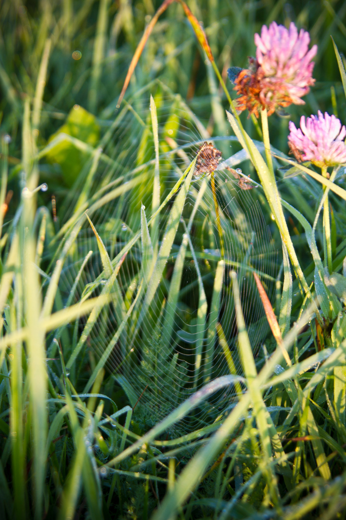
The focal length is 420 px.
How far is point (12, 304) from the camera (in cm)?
16.6
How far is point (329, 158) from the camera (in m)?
0.154
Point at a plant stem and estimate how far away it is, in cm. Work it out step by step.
Position in the image: (326, 228)
Edge pixels: (323, 167), (330, 272)
Apparent size = √((330 - 323)² + (272 - 167)²) = 105 px
Actual size ≈ 4.2 cm
Distance = focal length × actual size / apparent size = 420 × 4.2 / 105 = 16.8 cm
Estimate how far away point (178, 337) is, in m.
0.203
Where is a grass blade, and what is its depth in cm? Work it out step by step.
Position in the image: (156, 179)
Edge pixels: (151, 96), (156, 257)
Apparent size = √((156 - 151)² + (257 - 96)²) = 161 px
Actual size ≈ 7.3 cm
Distance = focal length × actual size / apparent size = 420 × 7.3 / 161 = 19.0 cm
